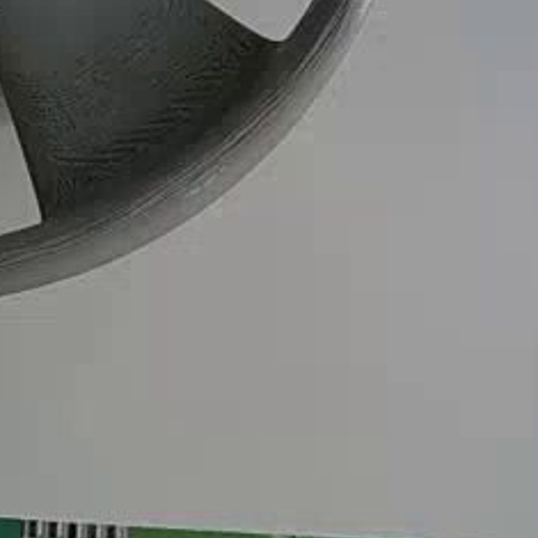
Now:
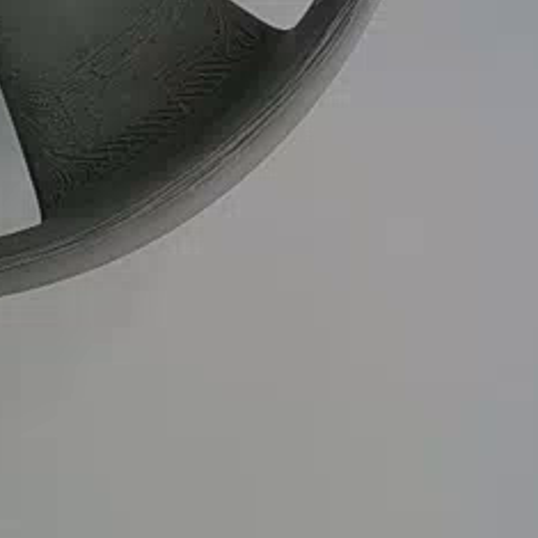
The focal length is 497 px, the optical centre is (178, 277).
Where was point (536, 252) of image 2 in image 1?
[430, 286]
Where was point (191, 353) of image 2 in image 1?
[157, 356]
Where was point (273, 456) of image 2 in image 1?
[220, 439]
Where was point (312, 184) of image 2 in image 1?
[255, 228]
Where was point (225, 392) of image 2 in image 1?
[183, 388]
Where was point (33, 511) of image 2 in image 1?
[31, 476]
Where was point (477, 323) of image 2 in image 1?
[382, 340]
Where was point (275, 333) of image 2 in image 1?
[224, 343]
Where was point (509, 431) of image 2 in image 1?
[407, 426]
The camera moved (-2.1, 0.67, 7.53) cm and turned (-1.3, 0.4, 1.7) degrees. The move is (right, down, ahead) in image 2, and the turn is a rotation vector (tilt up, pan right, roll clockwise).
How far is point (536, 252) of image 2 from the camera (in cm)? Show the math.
In image 1: (430, 286)
Lens distortion: small
Corrected for the turn = (430, 286) rotated by (1.3, -0.4, -1.7) degrees = (426, 267)
Shift in x = 426 - 536 = -110 px
Pixels from centre = 426 - 178 = 248 px
Depth = (focal length × move right - pixels from centre × move ahead) / shift = (497 × (-2.1) - 248 × 7.53) / (-110) = (-1043.7 - 1867.44) / (-110) = -2911.14 / (-110) = 26.5 cm
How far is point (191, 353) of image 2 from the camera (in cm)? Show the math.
In image 1: (157, 356)
Lens distortion: small
Corrected for the turn = (157, 356) rotated by (1.3, -0.4, -1.7) degrees = (156, 345)
Shift in x = 156 - 191 = -35 px
Pixels from centre = 156 - 178 = -22 px
Depth = (focal length × move right - pixels from centre × move ahead) / shift = (497 × (-2.1) - (-22) × 7.53) / (-35) = (-1043.7 - (-165.66)) / (-35) = -878.04 / (-35) = 25.1 cm
